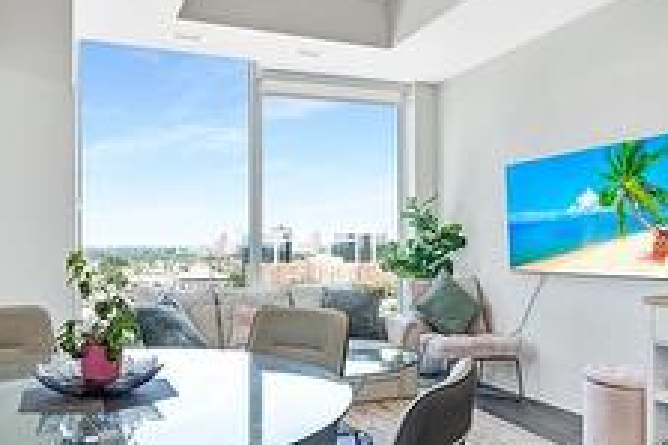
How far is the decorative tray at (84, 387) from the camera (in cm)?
179.7
